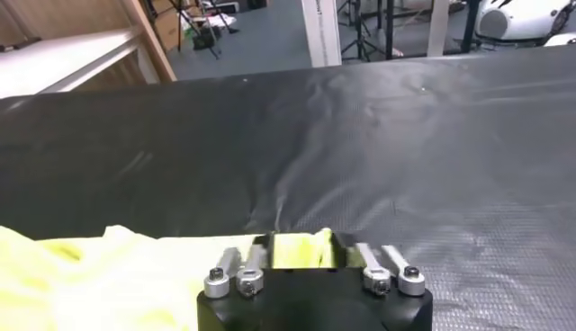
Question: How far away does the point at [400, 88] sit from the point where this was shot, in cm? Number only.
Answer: 40.1

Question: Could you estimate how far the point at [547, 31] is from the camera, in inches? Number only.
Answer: 80.8

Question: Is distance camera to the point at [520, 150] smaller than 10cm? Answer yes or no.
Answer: no

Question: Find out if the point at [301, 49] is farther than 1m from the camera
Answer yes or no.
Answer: yes

